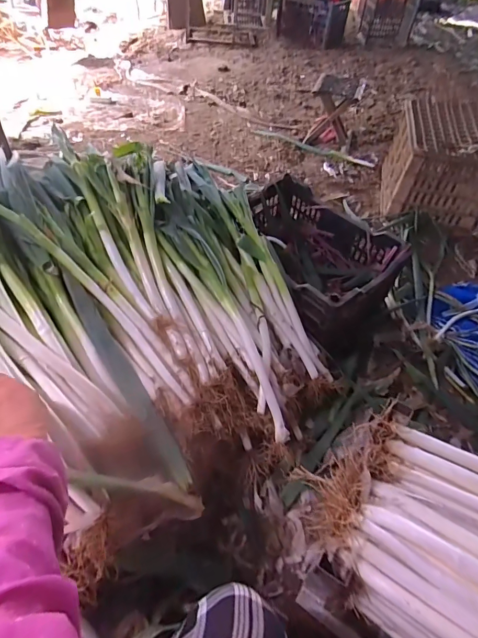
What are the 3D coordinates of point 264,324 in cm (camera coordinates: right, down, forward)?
(5.8, 1.1, 84.6)

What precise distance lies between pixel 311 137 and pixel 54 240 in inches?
61.40

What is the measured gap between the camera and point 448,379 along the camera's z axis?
1.059 metres

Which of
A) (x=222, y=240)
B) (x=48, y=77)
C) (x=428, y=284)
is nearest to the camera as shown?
(x=222, y=240)

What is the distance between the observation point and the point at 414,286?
1256 millimetres

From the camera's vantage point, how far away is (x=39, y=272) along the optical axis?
28.82 inches

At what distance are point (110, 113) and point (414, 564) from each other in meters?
2.270

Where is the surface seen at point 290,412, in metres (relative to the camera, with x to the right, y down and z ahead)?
(0.113, 0.203, 0.822)

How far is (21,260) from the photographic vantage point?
0.732 metres

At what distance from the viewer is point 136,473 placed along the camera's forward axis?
0.602 m

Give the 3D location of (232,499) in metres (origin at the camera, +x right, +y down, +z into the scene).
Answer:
(-0.015, 0.395, 0.827)

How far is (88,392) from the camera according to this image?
633 millimetres

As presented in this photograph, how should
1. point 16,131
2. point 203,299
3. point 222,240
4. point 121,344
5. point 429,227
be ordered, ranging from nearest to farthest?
1. point 121,344
2. point 203,299
3. point 222,240
4. point 429,227
5. point 16,131

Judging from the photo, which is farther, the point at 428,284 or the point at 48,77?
the point at 48,77

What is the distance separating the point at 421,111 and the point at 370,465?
57.69 inches

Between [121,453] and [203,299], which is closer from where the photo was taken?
[121,453]

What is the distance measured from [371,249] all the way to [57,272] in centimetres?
82.7

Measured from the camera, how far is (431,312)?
119.5 cm

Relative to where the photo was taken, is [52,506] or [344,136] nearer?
[52,506]

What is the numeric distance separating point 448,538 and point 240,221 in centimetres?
77.5

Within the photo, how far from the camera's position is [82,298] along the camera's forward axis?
28.58 inches

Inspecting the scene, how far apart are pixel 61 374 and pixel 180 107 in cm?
196.0

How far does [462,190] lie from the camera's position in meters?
1.361
